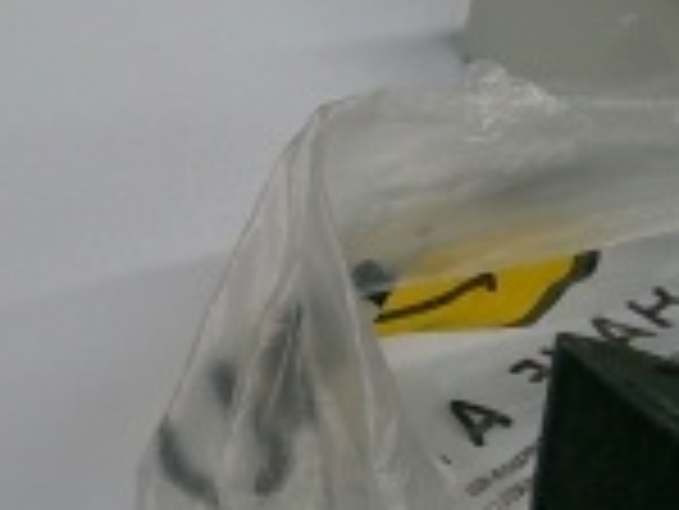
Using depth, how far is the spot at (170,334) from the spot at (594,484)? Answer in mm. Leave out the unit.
193
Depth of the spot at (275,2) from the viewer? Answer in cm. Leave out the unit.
45
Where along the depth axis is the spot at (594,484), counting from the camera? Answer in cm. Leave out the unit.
10
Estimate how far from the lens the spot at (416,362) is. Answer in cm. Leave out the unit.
29
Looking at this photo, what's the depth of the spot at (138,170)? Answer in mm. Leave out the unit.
336
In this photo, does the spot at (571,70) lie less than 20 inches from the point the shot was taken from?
yes
